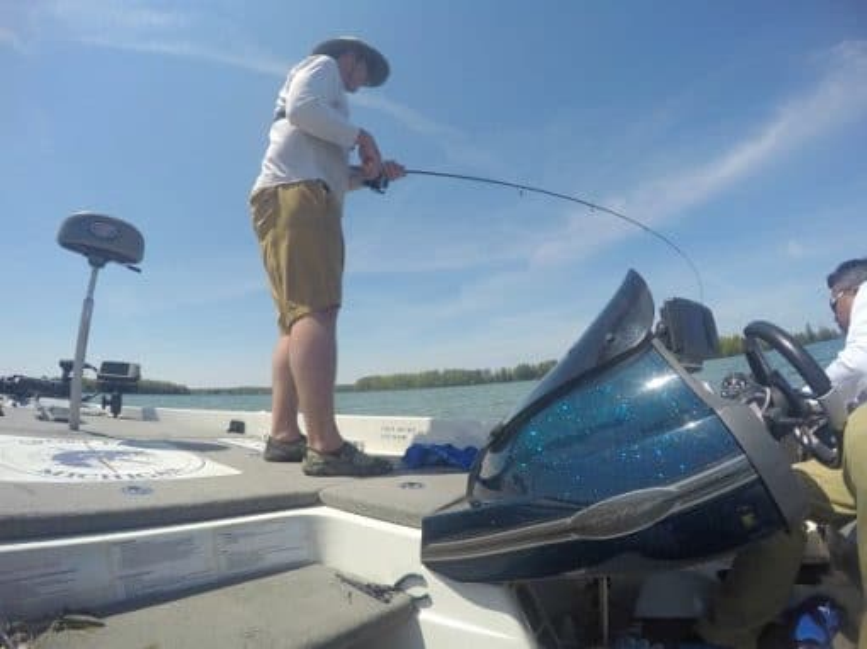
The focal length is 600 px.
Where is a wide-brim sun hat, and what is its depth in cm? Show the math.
Pixel: (364, 50)
Edge pixels: (323, 41), (388, 72)
Size in the image = √((388 − 323)² + (72 − 41)²) = 72 px
True size ≈ 32.5 cm
Depth = focal length × true size / size in the image = 600 × 32.5 / 72 = 270.8 cm
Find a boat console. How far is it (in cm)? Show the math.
Pixel: (619, 461)
Edge pixels: (422, 556), (745, 403)
Size in the image = √((745 − 422)² + (556 − 403)²) = 357 px
True size ≈ 82.9 cm
Depth = focal length × true size / size in the image = 600 × 82.9 / 357 = 139.3 cm
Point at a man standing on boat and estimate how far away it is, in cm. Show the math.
Pixel: (315, 245)
Edge pixels: (305, 469), (325, 41)
Size in the image = √((325 − 305)² + (469 − 41)²) = 428 px
True size ≈ 164.9 cm
Depth = focal length × true size / size in the image = 600 × 164.9 / 428 = 231.2 cm
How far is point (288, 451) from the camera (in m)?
2.44
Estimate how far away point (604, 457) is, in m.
1.38
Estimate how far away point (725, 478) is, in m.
1.29
